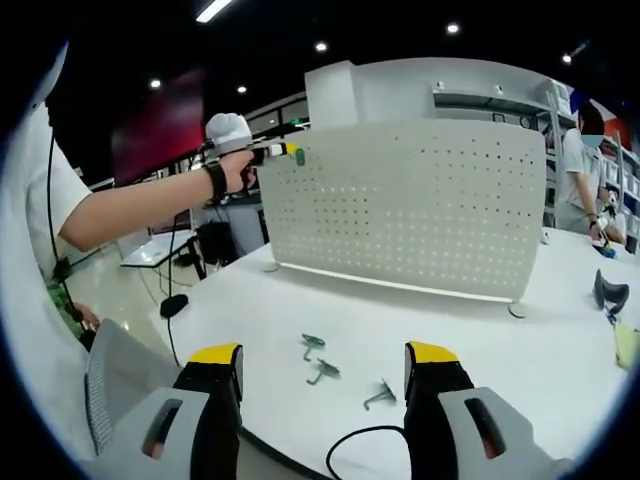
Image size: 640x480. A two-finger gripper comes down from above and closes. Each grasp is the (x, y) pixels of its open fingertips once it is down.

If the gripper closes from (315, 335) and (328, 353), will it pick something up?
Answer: No

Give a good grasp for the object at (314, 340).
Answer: [[310, 352], [318, 331]]

